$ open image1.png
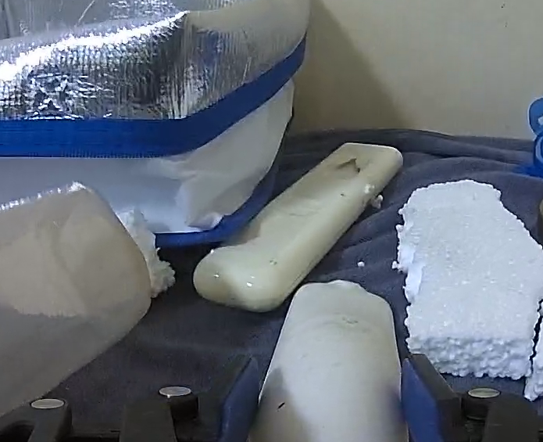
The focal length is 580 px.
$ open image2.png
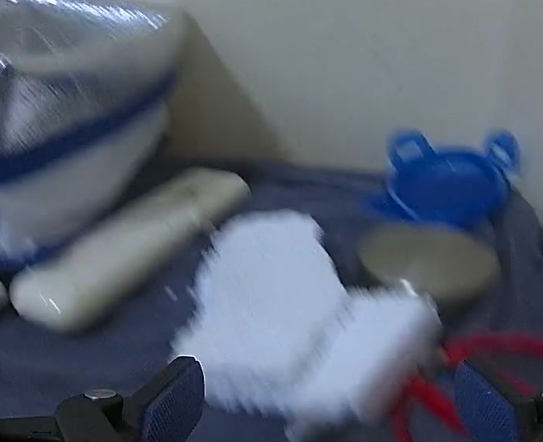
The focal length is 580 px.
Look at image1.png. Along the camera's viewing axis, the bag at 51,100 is 9.9 in out.
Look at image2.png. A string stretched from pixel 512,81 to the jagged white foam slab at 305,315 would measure 11.6 in.
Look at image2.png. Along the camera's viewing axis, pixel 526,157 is 15.6 in out.
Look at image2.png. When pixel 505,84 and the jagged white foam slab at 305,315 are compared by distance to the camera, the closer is the jagged white foam slab at 305,315.
